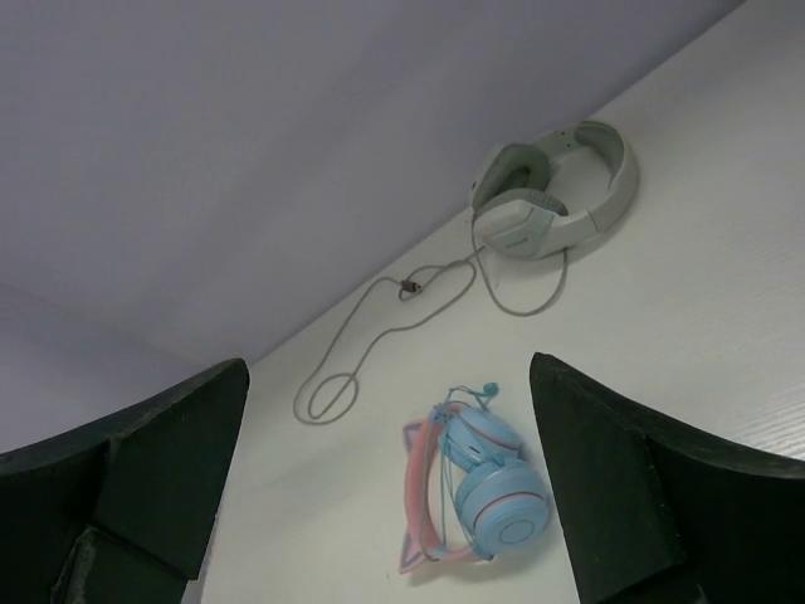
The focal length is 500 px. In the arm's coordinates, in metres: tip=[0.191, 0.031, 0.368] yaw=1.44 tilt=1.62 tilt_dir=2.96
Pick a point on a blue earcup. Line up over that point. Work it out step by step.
Blue earcup: pixel (501, 497)
Spot straight below the gripper: (771, 593)
Offset right in the picture ~ -0.151 m
Offset up in the picture ~ 0.089 m
Picture right, in the arm's axes = (cos(yaw), sin(yaw)) = (cos(1.44), sin(1.44)) = (0.130, 0.991)
Picture up, in the arm's axes = (-sin(yaw), cos(yaw)) = (-0.991, 0.130)
Move = offset right * picture right + offset up * picture up = -0.151 * (0.130, 0.991) + 0.089 * (-0.991, 0.130) = (-0.108, -0.138) m
New position = tip + move = (0.191, 0.031) + (-0.108, -0.138) = (0.083, -0.107) m
Length of the move = sqrt((-0.108)**2 + (-0.138)**2) = 0.175 m
Lined up already (within 0.02 m)? 0.175 >= 0.02, so no
